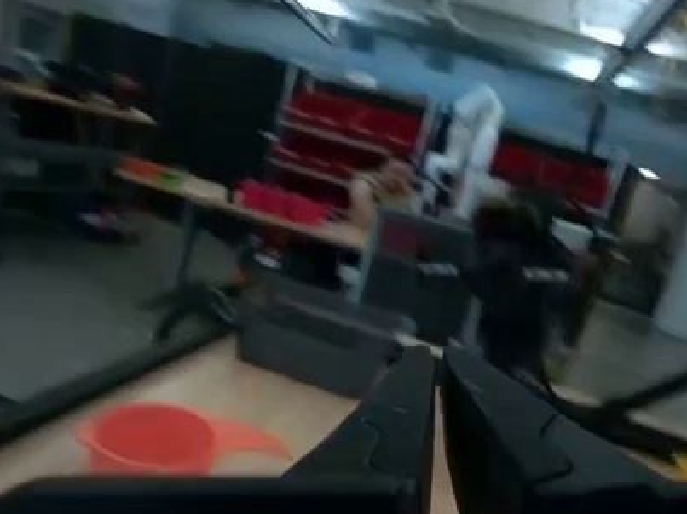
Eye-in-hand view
Pixel (53, 31) is less than 7 metres from camera, true? (yes/no)
yes
From the camera, how far is pixel (51, 62)? Tell me briefly.
Along the camera's viewing axis, pixel (51, 62) is 3.63 metres out.
How do pixel (21, 77) and pixel (285, 234) compare, which is closer to the camera? Use a full sentence.
In the comparison between pixel (21, 77) and pixel (285, 234), the closer to the camera is pixel (285, 234).
What is the depth value of pixel (144, 262)? Tell me briefly.
The distance from the camera to pixel (144, 262) is 3.82 metres.
Can you tell how far pixel (79, 339) is from the camera? Tell me briefly.
By my estimate, pixel (79, 339) is 2.51 metres from the camera.
